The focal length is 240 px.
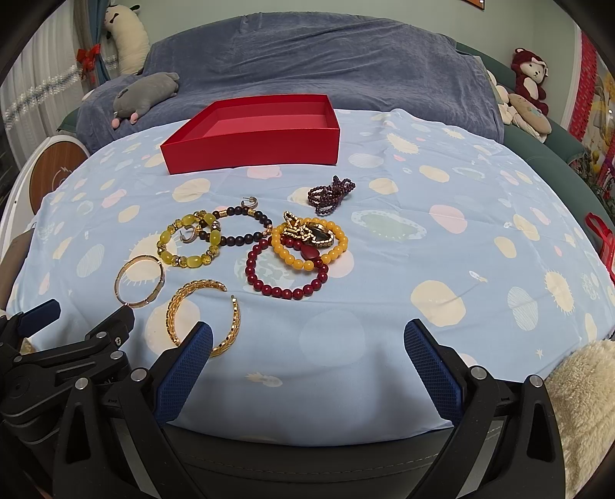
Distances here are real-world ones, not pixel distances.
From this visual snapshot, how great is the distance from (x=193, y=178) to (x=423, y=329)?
30.8 centimetres

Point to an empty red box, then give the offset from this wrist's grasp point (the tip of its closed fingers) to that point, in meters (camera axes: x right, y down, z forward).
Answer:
[254, 148], offset (-0.069, -0.174, 0.141)

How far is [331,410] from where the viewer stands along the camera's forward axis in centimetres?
12.0

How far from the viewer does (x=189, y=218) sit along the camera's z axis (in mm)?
219

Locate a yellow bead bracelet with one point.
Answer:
(170, 256)

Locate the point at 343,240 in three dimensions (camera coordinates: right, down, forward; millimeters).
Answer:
(28, -15, 197)

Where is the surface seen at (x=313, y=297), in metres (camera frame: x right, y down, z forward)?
(0.003, 0.028, 0.169)

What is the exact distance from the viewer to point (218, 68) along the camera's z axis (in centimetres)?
98.8

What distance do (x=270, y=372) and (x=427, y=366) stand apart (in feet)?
0.302

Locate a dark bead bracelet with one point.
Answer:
(239, 240)

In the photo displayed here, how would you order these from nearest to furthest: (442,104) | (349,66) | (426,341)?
1. (426,341)
2. (442,104)
3. (349,66)

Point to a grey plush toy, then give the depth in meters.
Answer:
(148, 95), 0.793 meters

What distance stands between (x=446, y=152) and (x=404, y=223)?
0.262 meters

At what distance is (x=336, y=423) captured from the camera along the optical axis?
0.376ft

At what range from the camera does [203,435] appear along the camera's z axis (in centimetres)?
10.7

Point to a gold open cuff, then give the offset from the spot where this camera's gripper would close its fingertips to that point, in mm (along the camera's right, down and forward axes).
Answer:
(170, 319), offset (-103, 9, 22)

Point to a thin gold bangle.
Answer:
[122,298]

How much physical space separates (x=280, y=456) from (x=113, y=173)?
50.9cm

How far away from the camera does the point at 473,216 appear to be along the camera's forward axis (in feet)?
0.769

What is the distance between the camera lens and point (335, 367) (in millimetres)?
137

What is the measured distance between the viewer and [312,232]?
0.199m

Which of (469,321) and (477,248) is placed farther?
(477,248)
